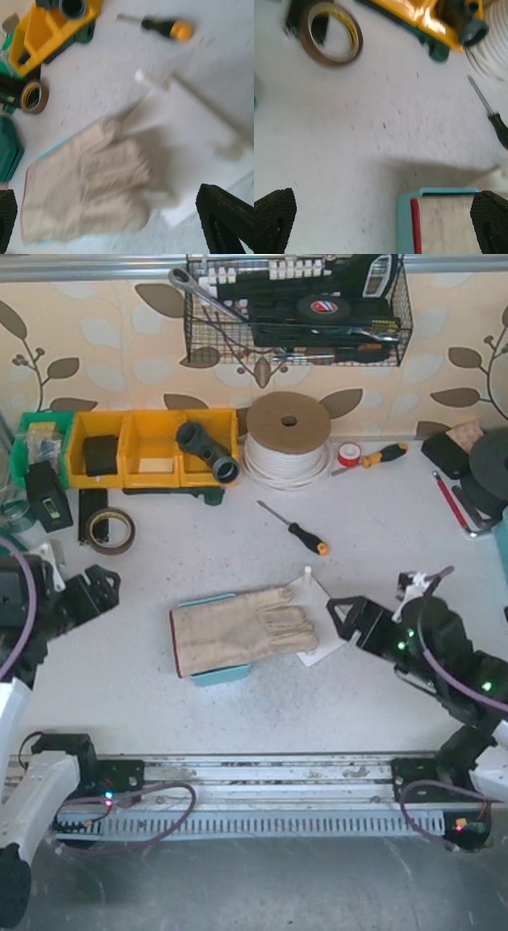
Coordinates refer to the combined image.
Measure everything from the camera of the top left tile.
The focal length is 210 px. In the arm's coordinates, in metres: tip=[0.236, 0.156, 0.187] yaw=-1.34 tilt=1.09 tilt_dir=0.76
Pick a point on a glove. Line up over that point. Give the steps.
Glove: pixel (91, 179)
Where the gripper would land: (224, 206)
Gap right in the picture ≈ -0.120 m
Gap up in the picture ≈ 0.031 m
Picture right, in the arm's axes = (cos(yaw), sin(yaw)) = (cos(-1.34), sin(-1.34)) = (0.229, -0.973)
Picture up, in the arm's axes = (-sin(yaw), cos(yaw)) = (0.973, 0.229)
Move = gap right × picture right + gap up × picture up = -0.120 × (0.229, -0.973) + 0.031 × (0.973, 0.229) = (0.003, 0.124) m
New position = tip + move = (0.236, 0.156) + (0.003, 0.124) = (0.239, 0.280) m
Length of the move = √(0.003² + 0.124²) = 0.124 m
Lined up already (within 0.02 m)? 0.124 ≥ 0.02, so no
